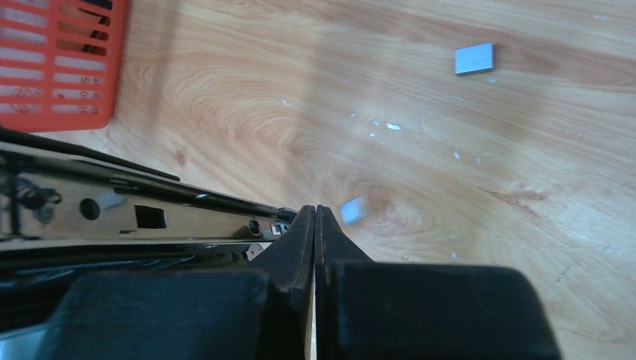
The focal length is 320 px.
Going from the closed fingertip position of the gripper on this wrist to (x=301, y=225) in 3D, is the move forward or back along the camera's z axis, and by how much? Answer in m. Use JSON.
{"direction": "back", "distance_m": 0.034}

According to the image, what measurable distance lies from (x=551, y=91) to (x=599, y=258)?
0.077 metres

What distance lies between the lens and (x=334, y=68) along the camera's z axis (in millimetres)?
204

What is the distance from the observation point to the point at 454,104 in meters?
0.168

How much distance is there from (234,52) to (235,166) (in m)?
0.089

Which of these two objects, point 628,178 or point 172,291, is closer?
point 172,291

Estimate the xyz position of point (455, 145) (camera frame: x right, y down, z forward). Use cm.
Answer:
(7.4, -1.7, 16.9)

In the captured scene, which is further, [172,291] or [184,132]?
[184,132]

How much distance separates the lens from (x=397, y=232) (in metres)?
0.189

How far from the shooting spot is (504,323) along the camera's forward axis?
3.0 centimetres

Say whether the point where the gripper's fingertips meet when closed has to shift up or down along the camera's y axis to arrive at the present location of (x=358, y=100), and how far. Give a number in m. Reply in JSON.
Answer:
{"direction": "up", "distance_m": 0.065}

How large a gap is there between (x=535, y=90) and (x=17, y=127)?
0.381m

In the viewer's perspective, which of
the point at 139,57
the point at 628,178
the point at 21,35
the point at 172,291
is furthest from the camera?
the point at 139,57

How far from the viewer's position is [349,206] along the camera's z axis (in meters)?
0.204

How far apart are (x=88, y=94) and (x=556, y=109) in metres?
0.375

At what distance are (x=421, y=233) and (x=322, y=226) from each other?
0.089m

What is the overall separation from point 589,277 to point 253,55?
236 millimetres

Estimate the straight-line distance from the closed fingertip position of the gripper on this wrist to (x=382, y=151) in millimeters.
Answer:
70

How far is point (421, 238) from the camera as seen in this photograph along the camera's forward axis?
181 millimetres

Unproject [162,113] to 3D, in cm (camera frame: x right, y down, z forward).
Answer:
(-14.4, -6.1, 30.3)

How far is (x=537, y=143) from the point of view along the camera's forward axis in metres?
0.150

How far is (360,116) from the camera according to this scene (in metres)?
0.197

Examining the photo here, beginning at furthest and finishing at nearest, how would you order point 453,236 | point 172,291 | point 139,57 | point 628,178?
1. point 139,57
2. point 453,236
3. point 628,178
4. point 172,291

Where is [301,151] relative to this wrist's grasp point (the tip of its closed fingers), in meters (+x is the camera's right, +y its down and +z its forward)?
(-0.003, -0.036, 0.072)

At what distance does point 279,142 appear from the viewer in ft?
0.758

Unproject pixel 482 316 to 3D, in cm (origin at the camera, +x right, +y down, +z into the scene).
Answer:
(1.6, 1.3, 3.1)

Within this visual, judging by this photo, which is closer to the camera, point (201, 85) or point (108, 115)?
point (201, 85)
